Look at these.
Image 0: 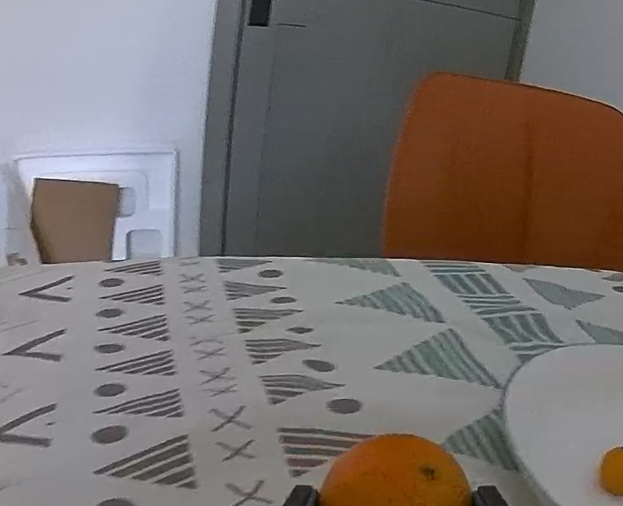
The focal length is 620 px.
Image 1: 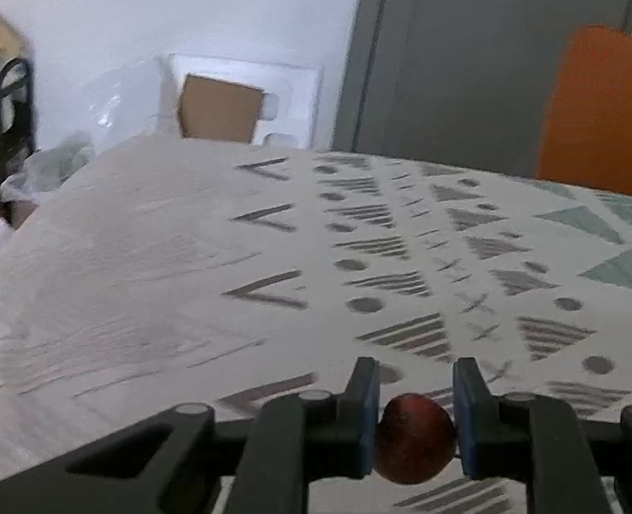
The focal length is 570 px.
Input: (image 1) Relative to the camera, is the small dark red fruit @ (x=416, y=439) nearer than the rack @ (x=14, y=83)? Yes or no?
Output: yes
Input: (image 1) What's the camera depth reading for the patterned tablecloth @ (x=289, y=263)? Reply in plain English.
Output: It's 1.1 ft away.
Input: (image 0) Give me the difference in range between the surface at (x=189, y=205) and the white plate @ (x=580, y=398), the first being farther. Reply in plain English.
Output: About 4.6 ft.
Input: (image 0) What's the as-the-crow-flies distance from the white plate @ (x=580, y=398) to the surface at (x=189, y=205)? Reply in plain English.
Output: I get 4.9 ft.
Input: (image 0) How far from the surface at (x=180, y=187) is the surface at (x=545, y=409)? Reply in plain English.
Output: About 4.9 ft, straight-line.
